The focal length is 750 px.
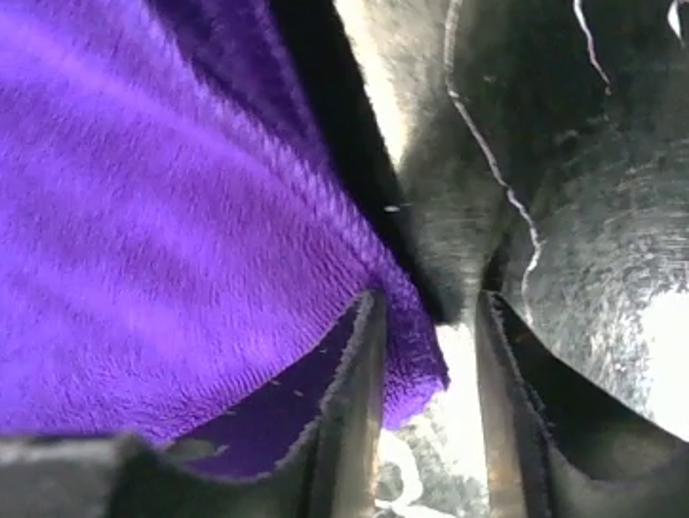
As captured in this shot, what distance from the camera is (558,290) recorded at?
14.5 cm

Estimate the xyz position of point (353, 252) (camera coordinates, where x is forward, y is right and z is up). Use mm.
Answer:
(144, 2, 1)

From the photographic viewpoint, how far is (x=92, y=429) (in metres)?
0.198

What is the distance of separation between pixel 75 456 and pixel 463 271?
0.385 ft

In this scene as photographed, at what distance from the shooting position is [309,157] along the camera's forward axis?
0.133m

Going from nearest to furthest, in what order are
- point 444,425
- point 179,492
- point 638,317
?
1. point 179,492
2. point 638,317
3. point 444,425

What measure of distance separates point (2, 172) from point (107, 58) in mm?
39

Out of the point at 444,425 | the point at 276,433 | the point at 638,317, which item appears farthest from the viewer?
the point at 444,425

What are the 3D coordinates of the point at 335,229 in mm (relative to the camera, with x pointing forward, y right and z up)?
(141, -1, 6)

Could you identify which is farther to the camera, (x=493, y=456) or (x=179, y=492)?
(x=493, y=456)

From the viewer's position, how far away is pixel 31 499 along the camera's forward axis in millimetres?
35

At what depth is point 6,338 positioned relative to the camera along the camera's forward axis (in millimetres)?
185

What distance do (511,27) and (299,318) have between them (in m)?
0.075

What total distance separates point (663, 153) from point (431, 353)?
0.209ft

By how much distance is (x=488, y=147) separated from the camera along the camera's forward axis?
5.06 inches

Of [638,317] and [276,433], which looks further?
[638,317]

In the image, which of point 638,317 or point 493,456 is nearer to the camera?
point 493,456

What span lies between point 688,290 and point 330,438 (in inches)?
3.40

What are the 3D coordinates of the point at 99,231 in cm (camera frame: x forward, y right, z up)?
(15.6, -4.9, 0.6)

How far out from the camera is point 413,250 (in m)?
0.148

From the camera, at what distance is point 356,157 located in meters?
0.137

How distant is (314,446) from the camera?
0.080 m

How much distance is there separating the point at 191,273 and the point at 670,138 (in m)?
0.097
